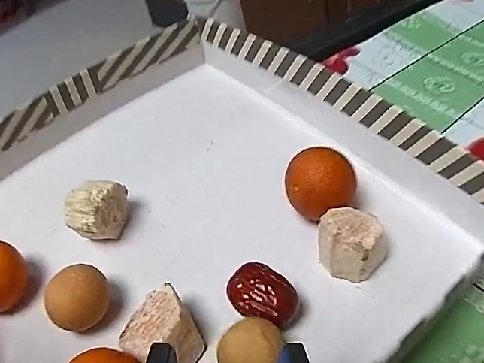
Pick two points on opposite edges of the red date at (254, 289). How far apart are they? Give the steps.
Physical span ≈ 2.8 cm
Edge pixels: (231, 276), (295, 314)
Apparent span = sqrt((295 - 231)^2 + (314 - 276)^2) = 74 px
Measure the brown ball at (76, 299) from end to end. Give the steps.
Physical span ≈ 2.7 cm
Edge pixels: (76, 264), (76, 331)
Apparent span = 331 - 264 = 67 px
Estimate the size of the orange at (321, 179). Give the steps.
Physical span ≈ 3.0 cm
Edge pixels: (287, 196), (351, 165)
Apparent span = sqrt((351 - 287)^2 + (196 - 165)^2) = 71 px
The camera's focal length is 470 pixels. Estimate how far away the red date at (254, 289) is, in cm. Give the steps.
Distance = focal length * physical span / apparent span = 470 * 2.8 / 74 = 17.8 cm
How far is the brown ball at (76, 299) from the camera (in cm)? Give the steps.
Distance = focal length * physical span / apparent span = 470 * 2.7 / 67 = 18.9 cm
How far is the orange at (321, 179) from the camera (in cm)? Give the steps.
Distance = focal length * physical span / apparent span = 470 * 3.0 / 71 = 19.9 cm
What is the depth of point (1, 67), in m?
2.523
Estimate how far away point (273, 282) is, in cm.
16.8
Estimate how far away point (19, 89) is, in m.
2.209
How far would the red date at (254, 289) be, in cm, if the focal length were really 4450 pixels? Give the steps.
Distance = focal length * physical span / apparent span = 4450 * 2.8 / 74 = 168.4 cm
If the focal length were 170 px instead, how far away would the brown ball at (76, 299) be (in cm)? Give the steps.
Distance = focal length * physical span / apparent span = 170 * 2.7 / 67 = 6.9 cm
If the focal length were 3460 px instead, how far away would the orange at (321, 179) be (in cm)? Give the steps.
Distance = focal length * physical span / apparent span = 3460 * 3.0 / 71 = 146.2 cm
